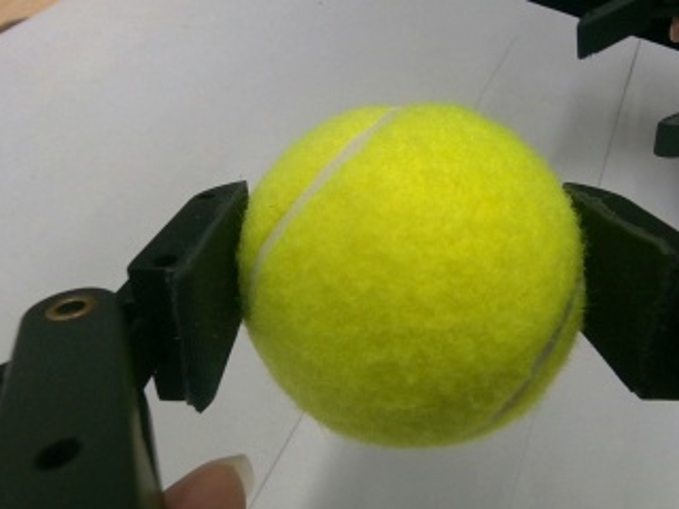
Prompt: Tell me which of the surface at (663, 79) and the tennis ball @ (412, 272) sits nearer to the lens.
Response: tennis ball @ (412, 272)

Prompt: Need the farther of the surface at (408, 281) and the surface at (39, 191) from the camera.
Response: surface at (39, 191)

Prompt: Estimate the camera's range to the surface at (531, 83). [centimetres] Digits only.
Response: 33.2

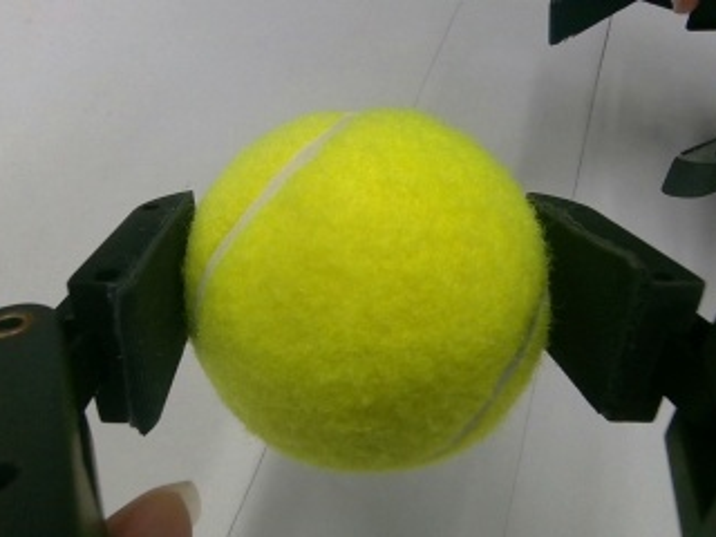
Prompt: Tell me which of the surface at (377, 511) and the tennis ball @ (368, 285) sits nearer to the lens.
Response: tennis ball @ (368, 285)

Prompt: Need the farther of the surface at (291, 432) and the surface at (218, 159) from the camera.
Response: surface at (218, 159)

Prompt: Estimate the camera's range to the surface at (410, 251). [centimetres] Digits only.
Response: 7.4

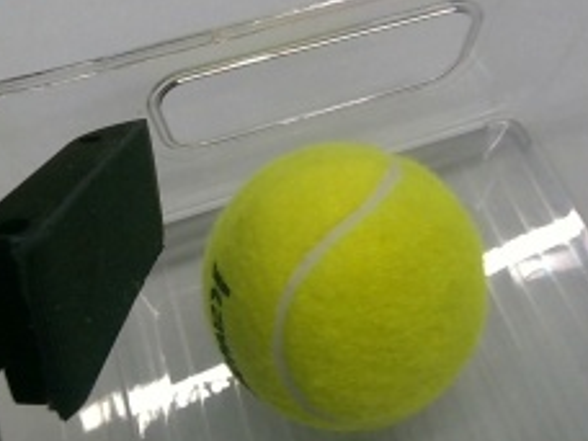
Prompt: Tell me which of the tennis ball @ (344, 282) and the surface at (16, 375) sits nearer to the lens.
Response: surface at (16, 375)

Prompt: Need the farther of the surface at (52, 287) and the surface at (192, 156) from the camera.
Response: surface at (192, 156)

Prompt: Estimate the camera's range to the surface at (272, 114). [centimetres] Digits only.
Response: 19.3

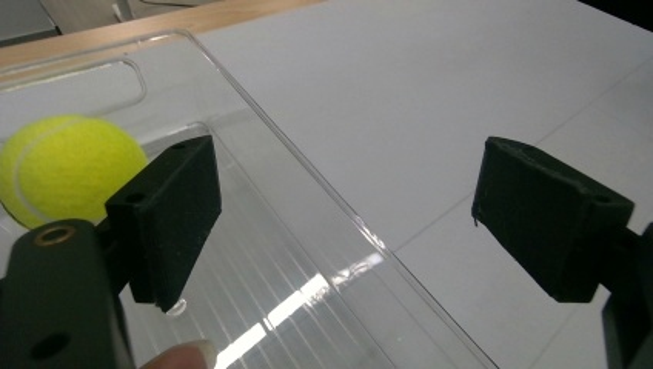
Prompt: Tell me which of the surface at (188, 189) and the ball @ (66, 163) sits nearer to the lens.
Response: surface at (188, 189)

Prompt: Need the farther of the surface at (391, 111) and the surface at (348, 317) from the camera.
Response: surface at (391, 111)

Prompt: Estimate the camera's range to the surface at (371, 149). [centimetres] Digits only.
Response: 26.0

